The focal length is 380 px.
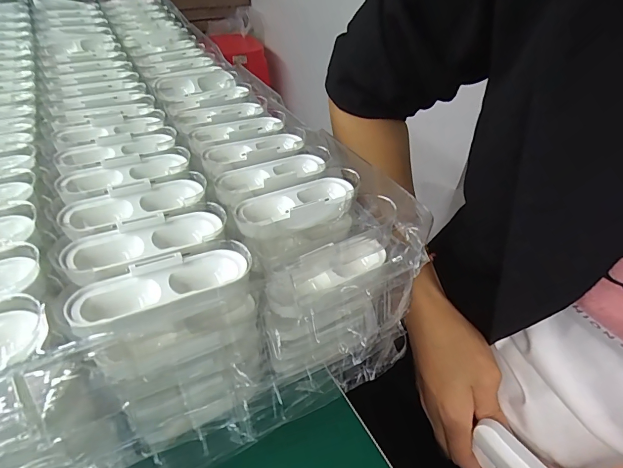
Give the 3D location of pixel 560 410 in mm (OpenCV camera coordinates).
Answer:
(180, 127, 267)

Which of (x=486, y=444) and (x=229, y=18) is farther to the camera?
(x=229, y=18)

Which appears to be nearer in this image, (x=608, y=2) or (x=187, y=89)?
(x=608, y=2)

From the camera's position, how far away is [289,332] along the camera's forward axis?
0.18 meters

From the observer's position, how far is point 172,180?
204 mm

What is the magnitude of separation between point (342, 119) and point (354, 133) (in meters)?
0.02

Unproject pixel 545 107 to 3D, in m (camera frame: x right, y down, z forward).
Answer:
(0.099, -0.054, 0.160)

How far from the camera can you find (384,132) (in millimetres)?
330

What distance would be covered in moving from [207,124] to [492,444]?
0.31 metres

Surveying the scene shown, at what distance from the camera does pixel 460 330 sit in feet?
0.93

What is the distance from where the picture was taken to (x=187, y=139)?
0.24 m

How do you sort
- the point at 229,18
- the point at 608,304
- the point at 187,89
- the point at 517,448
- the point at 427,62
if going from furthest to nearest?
the point at 229,18
the point at 187,89
the point at 517,448
the point at 427,62
the point at 608,304

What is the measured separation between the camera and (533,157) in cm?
16.8

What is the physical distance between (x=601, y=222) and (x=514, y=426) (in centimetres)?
19.6

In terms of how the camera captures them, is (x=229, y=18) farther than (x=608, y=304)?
Yes

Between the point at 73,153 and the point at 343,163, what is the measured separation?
161mm

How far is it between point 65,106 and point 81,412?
242mm

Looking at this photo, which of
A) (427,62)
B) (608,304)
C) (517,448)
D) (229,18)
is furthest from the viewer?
(229,18)

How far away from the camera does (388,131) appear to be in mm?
331

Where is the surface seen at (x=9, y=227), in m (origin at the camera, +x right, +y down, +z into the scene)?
(-0.139, -0.003, 0.173)

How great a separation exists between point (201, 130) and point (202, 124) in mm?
10

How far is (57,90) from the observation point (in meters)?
0.30

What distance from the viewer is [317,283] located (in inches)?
7.47
